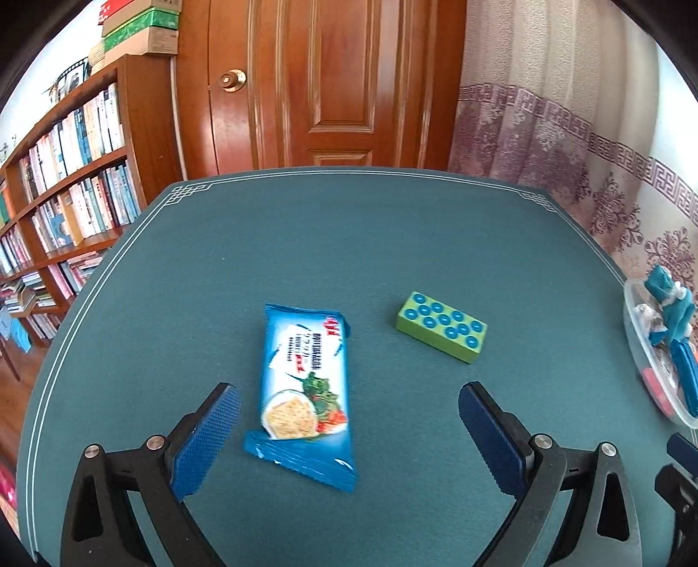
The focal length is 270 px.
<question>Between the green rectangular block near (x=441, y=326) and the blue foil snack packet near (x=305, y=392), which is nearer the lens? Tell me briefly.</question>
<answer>Looks like the blue foil snack packet.</answer>
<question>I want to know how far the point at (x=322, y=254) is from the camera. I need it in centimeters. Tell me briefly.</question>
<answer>Somewhere near 24.4 cm.</answer>
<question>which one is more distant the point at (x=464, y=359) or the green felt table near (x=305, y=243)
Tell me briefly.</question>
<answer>the green felt table near (x=305, y=243)</answer>
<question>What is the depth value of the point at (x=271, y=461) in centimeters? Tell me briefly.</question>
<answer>12.3 cm.</answer>
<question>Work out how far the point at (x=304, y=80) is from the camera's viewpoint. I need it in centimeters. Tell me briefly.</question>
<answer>The point at (x=304, y=80) sits about 53.5 cm away.</answer>
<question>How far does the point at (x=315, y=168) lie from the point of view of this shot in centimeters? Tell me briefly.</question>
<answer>Depth: 40.1 cm.</answer>
